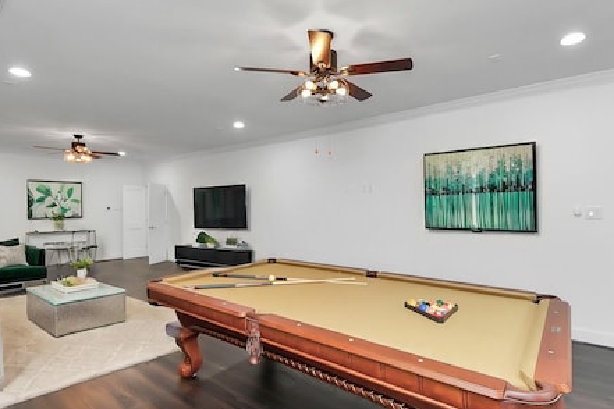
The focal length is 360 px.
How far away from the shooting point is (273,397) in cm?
261

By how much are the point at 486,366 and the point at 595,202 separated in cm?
304

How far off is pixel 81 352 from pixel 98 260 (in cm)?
638

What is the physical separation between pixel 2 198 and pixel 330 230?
7.17m

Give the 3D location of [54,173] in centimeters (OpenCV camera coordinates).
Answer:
(-582, -71, 853)

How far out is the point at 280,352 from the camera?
2.03m

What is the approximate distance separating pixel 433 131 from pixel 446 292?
2596 mm

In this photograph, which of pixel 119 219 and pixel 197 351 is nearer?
pixel 197 351

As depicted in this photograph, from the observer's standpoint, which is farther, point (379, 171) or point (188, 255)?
point (188, 255)

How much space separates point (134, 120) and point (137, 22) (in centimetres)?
299

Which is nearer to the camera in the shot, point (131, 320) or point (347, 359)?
point (347, 359)

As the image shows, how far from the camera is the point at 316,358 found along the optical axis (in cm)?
168

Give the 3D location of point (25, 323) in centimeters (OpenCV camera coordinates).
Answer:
(-328, 140, 426)

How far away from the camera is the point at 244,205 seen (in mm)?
7114

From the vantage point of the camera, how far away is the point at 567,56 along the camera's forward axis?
3044 millimetres

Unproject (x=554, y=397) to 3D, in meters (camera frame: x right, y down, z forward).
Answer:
(0.79, 0.61, 1.11)

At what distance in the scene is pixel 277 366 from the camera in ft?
10.2

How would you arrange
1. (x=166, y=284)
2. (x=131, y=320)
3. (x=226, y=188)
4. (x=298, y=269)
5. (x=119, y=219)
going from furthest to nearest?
(x=119, y=219) → (x=226, y=188) → (x=131, y=320) → (x=298, y=269) → (x=166, y=284)

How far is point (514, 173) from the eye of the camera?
12.7 ft

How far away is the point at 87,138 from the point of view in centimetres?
648

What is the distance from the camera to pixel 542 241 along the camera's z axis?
3.73m

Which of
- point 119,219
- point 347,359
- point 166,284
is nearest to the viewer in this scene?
point 347,359

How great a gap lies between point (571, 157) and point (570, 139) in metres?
0.18
